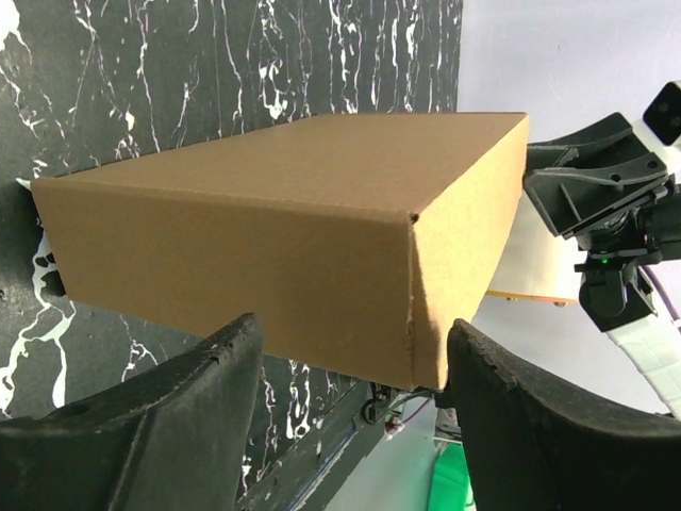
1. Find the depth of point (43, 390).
about 231 mm
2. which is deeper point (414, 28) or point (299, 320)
point (414, 28)
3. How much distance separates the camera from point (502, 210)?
about 247 mm
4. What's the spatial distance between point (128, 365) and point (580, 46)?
about 799 mm
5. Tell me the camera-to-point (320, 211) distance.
about 139 mm
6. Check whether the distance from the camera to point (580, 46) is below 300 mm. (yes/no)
no
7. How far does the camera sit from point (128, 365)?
about 274 mm
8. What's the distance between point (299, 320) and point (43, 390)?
about 158 mm
